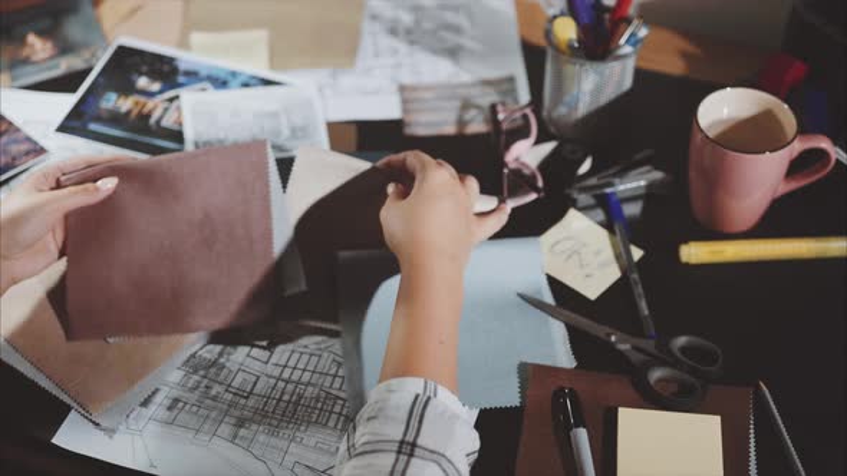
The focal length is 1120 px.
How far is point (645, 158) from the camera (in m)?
0.916
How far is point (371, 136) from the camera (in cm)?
94.1
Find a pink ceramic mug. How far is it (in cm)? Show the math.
Location: (745, 156)
Opposite edges: (702, 222), (783, 102)
Size in the image = sqrt((783 - 702)^2 + (222 - 102)^2) = 145 px
Actual size: about 10.9 cm
Distance from the camera = focal length * actual size / size in the image = 1120 * 10.9 / 145 = 84.2 cm
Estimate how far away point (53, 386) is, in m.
0.788
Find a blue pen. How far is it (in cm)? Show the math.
Location: (629, 261)
Opposite edges: (609, 192), (652, 337)
Size in the image = sqrt((652 - 609)^2 + (337 - 192)^2) = 151 px
Actual size: about 11.6 cm
Distance from the camera = focal length * actual size / size in the image = 1120 * 11.6 / 151 = 86.0 cm
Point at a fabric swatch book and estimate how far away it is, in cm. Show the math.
Location: (177, 245)
Opposite edges: (53, 303), (283, 197)
Size in the image = sqrt((283 - 53)^2 + (303 - 197)^2) = 253 px
Actual size: about 18.3 cm
Distance from the camera = focal length * actual size / size in the image = 1120 * 18.3 / 253 = 81.0 cm
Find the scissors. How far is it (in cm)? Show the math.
Location: (655, 360)
Opposite edges: (518, 296), (707, 384)
Size in the image = sqrt((707 - 518)^2 + (384 - 296)^2) = 208 px
Actual size: about 14.6 cm
Distance from the camera = focal length * actual size / size in the image = 1120 * 14.6 / 208 = 78.6 cm
